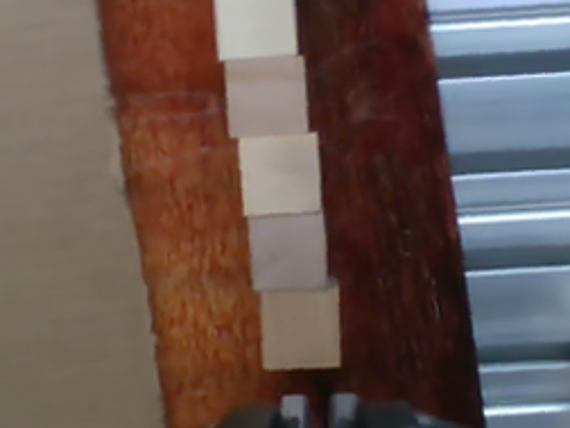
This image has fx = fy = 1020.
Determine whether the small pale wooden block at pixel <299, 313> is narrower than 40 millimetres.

Yes

